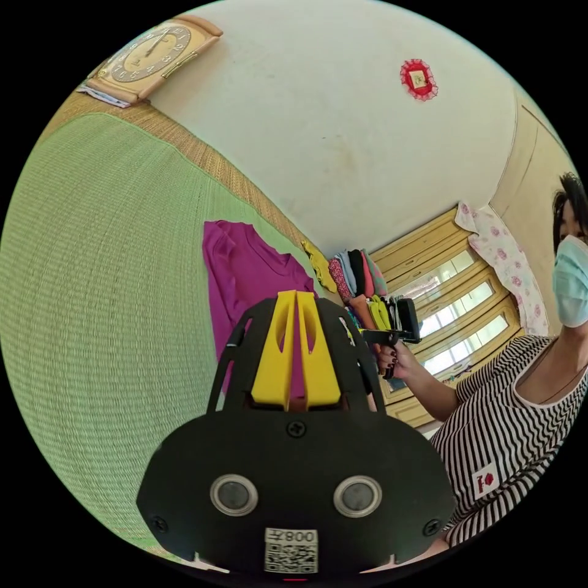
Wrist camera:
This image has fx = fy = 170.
| lens-to-spot at x=228, y=308 distance | 0.310 m. |
| camera-nearest of the spot at x=401, y=397 and the spot at x=324, y=384 | The spot at x=324, y=384. |
| greater camera distance (the spot at x=150, y=382, the spot at x=332, y=237) | The spot at x=332, y=237. |
| the spot at x=155, y=401 camera distance | 0.148 m. |
| range the spot at x=324, y=384 to the spot at x=155, y=401 | 0.219 m. |
| camera range to the spot at x=375, y=424 | 0.047 m. |
| distance from the spot at x=375, y=424 to the spot at x=150, y=382 | 0.241 m. |
